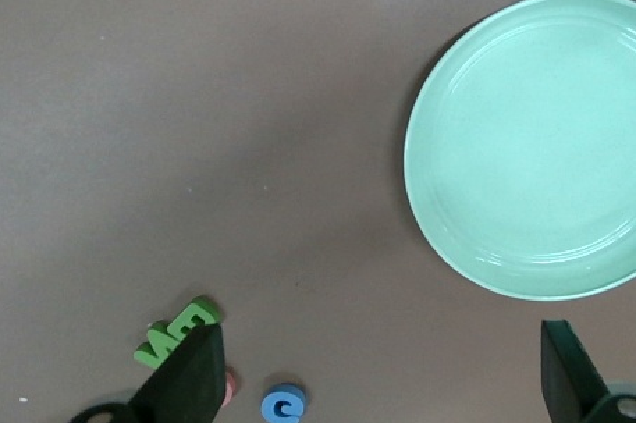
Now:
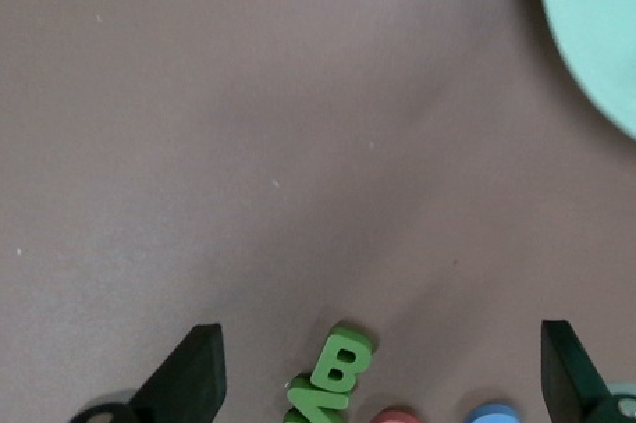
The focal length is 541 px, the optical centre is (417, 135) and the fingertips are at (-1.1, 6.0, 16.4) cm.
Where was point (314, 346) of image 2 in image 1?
[178, 306]
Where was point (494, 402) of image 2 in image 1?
[292, 385]
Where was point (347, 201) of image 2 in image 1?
[235, 219]
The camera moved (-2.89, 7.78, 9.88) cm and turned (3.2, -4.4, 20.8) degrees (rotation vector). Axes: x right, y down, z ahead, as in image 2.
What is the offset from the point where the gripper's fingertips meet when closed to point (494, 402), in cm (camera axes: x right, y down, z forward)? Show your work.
Same point in image 1: (292, 385)
Lens distortion: small
With the camera's turn undone = (292, 385) rotated by (-3.2, 4.4, -20.8) degrees = (435, 441)
Parallax in x = 435 - 494 = -59 px
Pixels from centre = 435 - 417 = 18 px
Depth = (focal length * move right - pixels from centre * move ahead) / parallax = (541 * (-2.89) - 18 * 9.88) / (-59) = (-1563.49 - 177.84) / (-59) = -1741.33 / (-59) = 29.5 cm
Right of the camera = (x - centre x) * depth / focal length = (494 - 417) * 29.5 / 541 = 4.2 cm
Down from the camera = (y - centre y) * depth / focal length = (402 - 135) * 29.5 / 541 = 14.6 cm
Offset = (right, down, depth) - fingertips = (4.2, 14.6, 29.5) - (-1.1, 6.0, 16.4) = (5.3, 8.6, 13.1) cm
Between the fingers? no
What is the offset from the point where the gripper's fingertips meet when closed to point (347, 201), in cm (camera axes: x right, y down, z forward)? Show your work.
Same point in image 1: (235, 219)
Lens distortion: small
With the camera's turn undone = (235, 219) rotated by (-3.2, 4.4, -20.8) degrees = (324, 299)
Parallax in y = 299 - 201 = 98 px
Pixels from centre = 299 - 135 = 164 px
Depth = (focal length * move down - pixels from centre * move ahead) / parallax = (541 * 7.78 - 164 * 9.88) / 98 = (4208.98 - 1620.32) / 98 = 2588.66 / 98 = 26.4 cm
Right of the camera = (x - centre x) * depth / focal length = (347 - 417) * 26.4 / 541 = -3.4 cm
Down from the camera = (y - centre y) * depth / focal length = (201 - 135) * 26.4 / 541 = 3.2 cm
Offset = (right, down, depth) - fingertips = (-3.4, 3.2, 26.4) - (-1.1, 6.0, 16.4) = (-2.3, -2.8, 10.0) cm
Between the fingers? no
